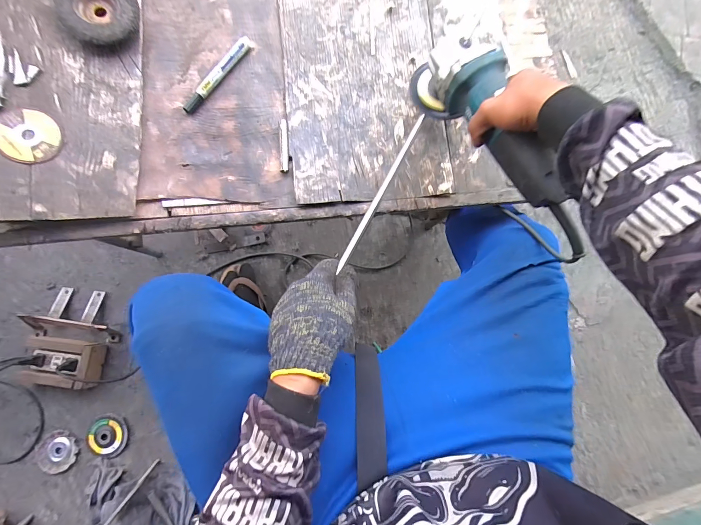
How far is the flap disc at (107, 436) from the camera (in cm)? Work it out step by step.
Opposite edges: (107, 414), (107, 458)
True size parallel to the image plane ≈ 9.9 cm
Apparent size = 458 - 414 = 44 px
Focal length ≈ 350 px
Distance from the camera = focal length * true size / apparent size = 350 * 9.9 / 44 = 78.8 cm
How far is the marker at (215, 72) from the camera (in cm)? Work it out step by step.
Opposite edges: (249, 39), (184, 111)
True size parallel to the image plane ≈ 14.1 cm
Apparent size = sqrt((249 - 184)^2 + (111 - 39)^2) = 97 px
Distance from the camera = focal length * true size / apparent size = 350 * 14.1 / 97 = 50.9 cm
